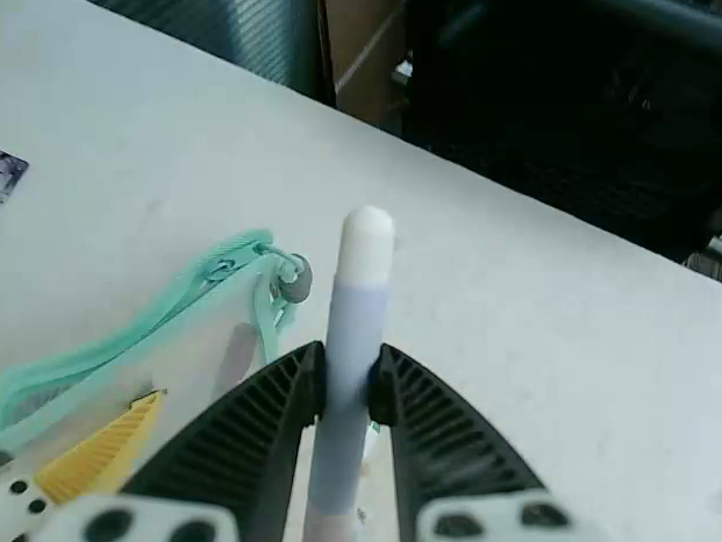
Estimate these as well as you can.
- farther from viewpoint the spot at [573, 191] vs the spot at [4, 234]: The spot at [573, 191].
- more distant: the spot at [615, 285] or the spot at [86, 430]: The spot at [615, 285].
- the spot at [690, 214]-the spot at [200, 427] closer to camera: The spot at [200, 427].
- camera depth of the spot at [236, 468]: 8.9 cm.
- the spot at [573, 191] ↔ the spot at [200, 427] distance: 68.6 cm.
